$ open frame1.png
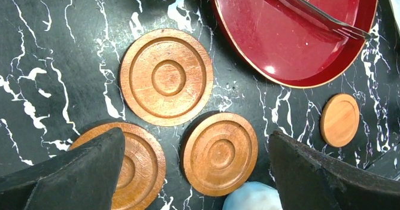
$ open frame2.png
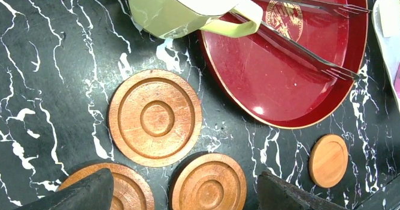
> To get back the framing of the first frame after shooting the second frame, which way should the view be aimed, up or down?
Down.
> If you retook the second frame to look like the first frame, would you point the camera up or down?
Down.
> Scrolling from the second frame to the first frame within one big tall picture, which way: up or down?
Down.
